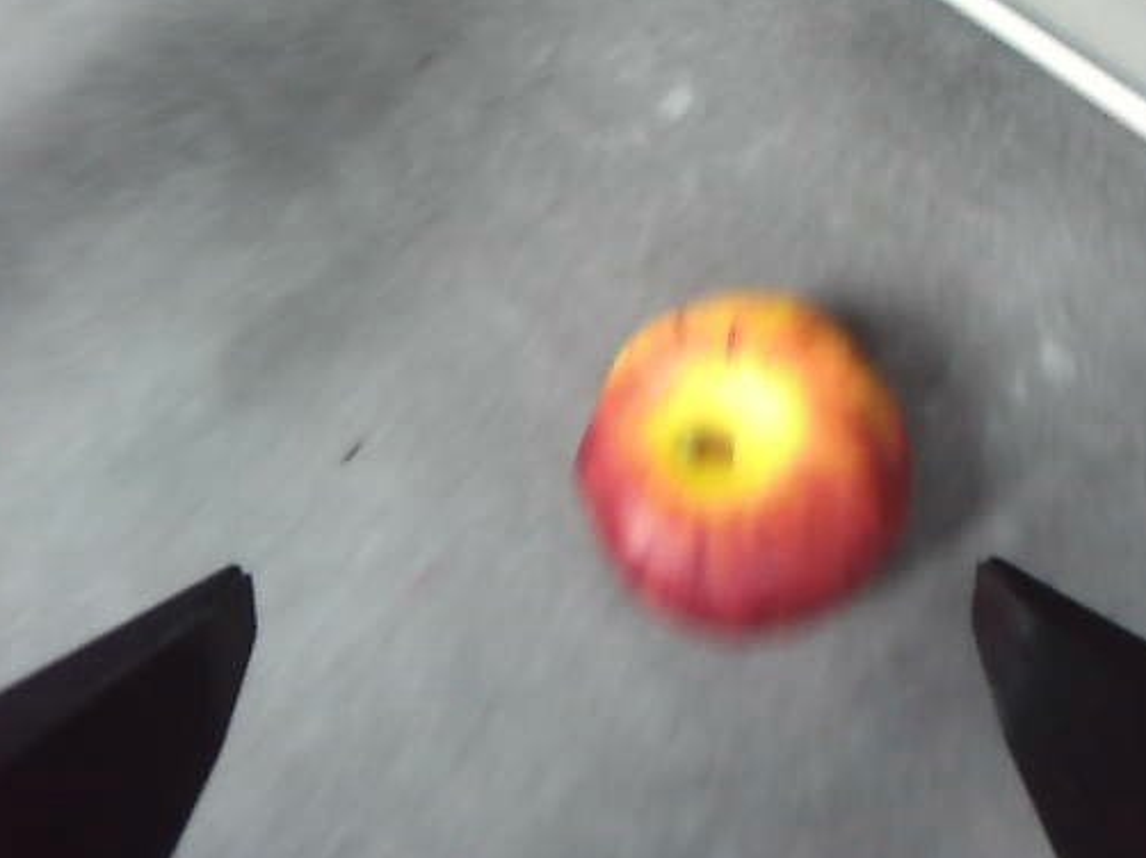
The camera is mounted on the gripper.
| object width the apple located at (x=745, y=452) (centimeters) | 6.6 |
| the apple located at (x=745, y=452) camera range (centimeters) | 20.3 |
